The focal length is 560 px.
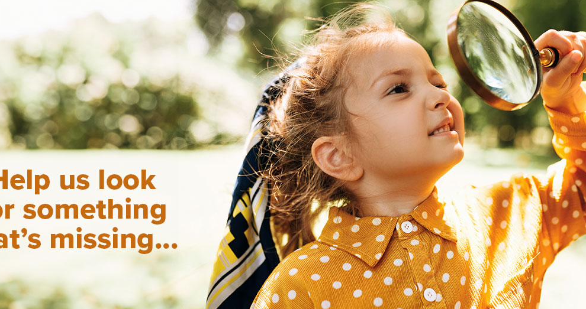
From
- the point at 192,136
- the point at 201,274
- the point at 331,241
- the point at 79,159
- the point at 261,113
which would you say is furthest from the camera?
the point at 192,136

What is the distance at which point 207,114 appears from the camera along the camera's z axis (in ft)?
49.5

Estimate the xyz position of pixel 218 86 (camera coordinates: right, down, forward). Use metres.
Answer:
(-2.01, -1.84, 15.03)

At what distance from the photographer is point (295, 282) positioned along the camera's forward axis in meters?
1.54

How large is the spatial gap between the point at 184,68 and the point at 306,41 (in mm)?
13287

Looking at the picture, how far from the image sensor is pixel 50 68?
49.1 ft

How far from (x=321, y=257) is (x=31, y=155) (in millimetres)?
13263

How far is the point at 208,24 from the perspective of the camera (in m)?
22.0

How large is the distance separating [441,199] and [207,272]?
389 centimetres

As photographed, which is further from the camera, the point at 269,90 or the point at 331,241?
the point at 269,90

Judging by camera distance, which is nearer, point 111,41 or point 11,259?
point 11,259

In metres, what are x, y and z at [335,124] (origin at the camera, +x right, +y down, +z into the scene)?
(0.13, -0.09, 1.74)

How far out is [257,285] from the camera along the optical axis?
6.06ft

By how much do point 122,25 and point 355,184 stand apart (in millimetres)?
15453

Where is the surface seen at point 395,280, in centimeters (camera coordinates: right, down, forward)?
(28, 35, 152)

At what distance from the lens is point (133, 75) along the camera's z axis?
15.0 meters

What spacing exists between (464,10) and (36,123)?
51.2 feet

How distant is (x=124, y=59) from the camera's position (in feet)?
50.0

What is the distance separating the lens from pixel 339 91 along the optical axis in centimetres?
173

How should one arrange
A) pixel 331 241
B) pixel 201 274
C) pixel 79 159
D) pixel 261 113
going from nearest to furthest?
1. pixel 331 241
2. pixel 261 113
3. pixel 201 274
4. pixel 79 159

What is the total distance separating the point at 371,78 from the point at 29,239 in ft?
8.38

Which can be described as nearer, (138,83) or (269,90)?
(269,90)

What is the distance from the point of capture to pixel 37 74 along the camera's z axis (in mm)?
14865
